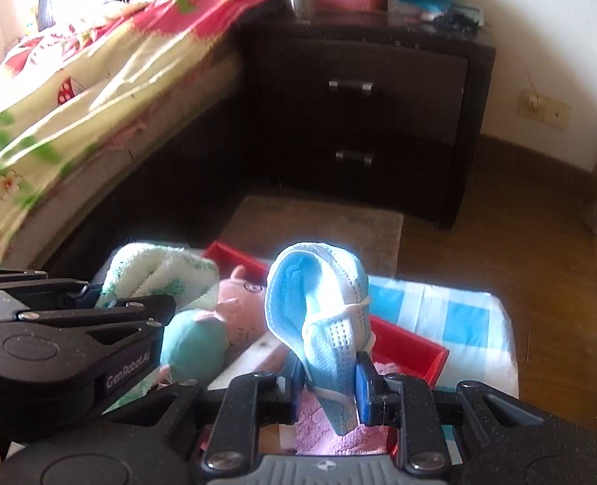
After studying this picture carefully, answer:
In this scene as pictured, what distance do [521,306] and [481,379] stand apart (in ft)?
1.49

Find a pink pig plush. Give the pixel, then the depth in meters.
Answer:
(240, 299), 0.330 meters

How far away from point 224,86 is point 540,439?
2.654ft

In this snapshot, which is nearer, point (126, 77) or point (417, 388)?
point (417, 388)

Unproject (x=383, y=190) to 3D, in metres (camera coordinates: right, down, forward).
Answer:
(0.205, -0.129, 0.822)

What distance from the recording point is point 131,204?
1.854 feet

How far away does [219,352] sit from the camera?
11.38 inches

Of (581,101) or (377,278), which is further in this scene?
(581,101)

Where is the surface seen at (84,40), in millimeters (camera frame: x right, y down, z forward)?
(-666, -637, 775)

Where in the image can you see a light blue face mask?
(314,294)

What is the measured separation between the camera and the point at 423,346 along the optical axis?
0.924 ft

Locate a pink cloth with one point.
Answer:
(323, 428)

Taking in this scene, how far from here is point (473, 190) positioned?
0.92m

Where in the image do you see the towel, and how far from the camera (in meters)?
(156, 272), 0.176 meters

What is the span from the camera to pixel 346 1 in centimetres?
67.0

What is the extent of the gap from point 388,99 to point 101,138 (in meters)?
0.53

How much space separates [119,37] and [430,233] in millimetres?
885

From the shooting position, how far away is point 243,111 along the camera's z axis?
0.80 m

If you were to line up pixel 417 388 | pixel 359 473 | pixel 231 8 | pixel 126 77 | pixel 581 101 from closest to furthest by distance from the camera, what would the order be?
pixel 359 473, pixel 417 388, pixel 126 77, pixel 231 8, pixel 581 101

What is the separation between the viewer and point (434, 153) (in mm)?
681

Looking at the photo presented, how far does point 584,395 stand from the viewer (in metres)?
0.47
